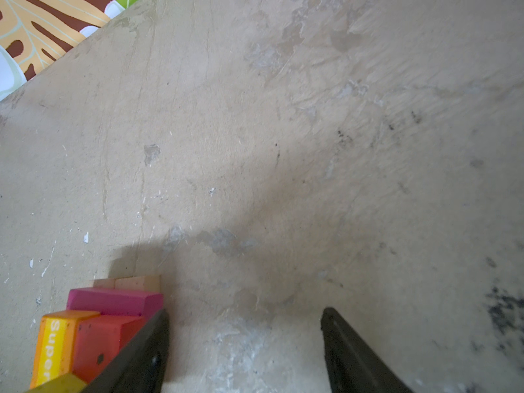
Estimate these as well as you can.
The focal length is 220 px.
- How long is a straight line from the fingertips to the magenta block at (x=112, y=302)?
[A] 2.7cm
[B] 4.5cm
[C] 7.6cm
- C
- how much do we shift the wrist sideways to center the fingers on the separate block at (x=103, y=333)
[A] 6.4cm left
[B] 6.4cm right
- A
- Can you tell how far the separate block at (x=103, y=333) is from the camera?
[A] 42.0cm
[B] 20.7cm
[C] 85.3cm
[D] 10.2cm
- D
- Gripper vs the separate block at (x=103, y=333) in the camera picture: move up or move down to point straight at it?
[A] up
[B] down
- B
